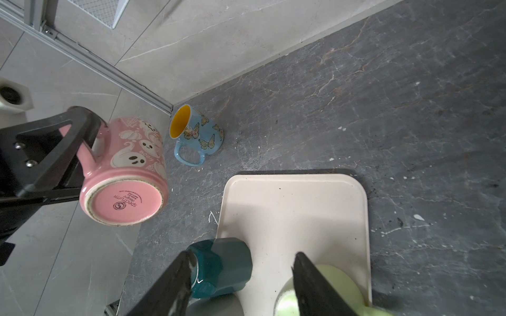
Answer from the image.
If depth is the z coordinate along the optical axis, pointing away from the lens, is the depth of the blue butterfly mug at (203, 133) higher than that of the pink mug at (129, 169)?
Answer: Yes.
If the arm drove the camera straight at either of the pink mug at (129, 169) or the blue butterfly mug at (203, 133) at the same speed, which would leave more time to stop before impact?
Answer: The blue butterfly mug.
